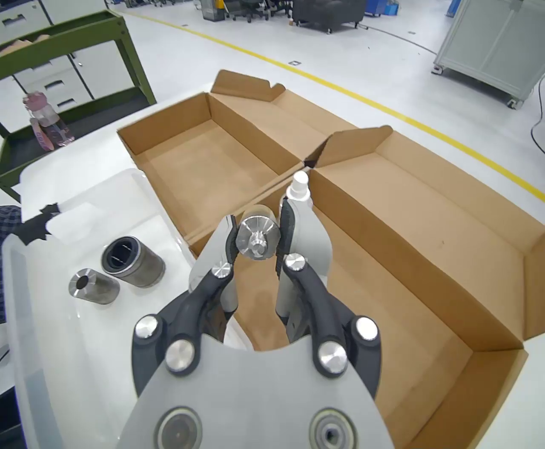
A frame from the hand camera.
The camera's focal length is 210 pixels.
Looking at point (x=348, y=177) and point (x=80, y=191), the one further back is point (x=80, y=191).
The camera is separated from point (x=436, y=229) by twenty-seven centimetres.
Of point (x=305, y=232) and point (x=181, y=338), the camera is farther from point (x=305, y=232).
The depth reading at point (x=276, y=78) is one hundred ninety-six centimetres.
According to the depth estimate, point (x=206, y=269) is nine centimetres from the camera.
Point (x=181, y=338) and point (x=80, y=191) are fifty-one centimetres apart.
